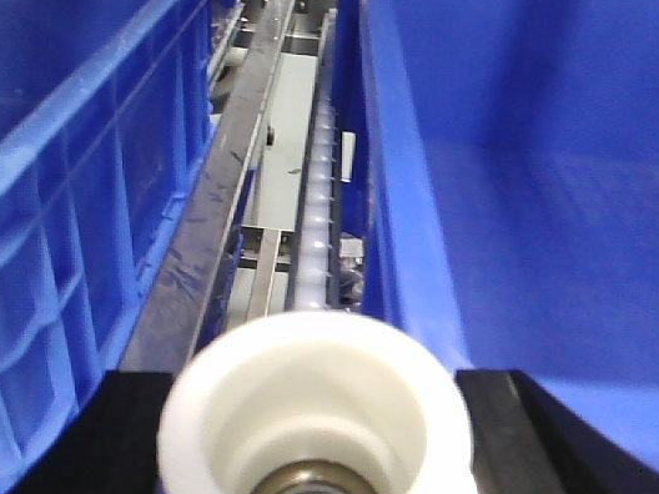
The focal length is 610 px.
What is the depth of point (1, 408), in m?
0.247
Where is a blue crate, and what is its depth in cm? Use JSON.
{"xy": [60, 104], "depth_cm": 25.1}
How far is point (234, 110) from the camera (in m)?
0.575
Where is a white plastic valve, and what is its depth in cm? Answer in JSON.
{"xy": [338, 388], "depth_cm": 10.1}
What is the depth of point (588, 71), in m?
0.535
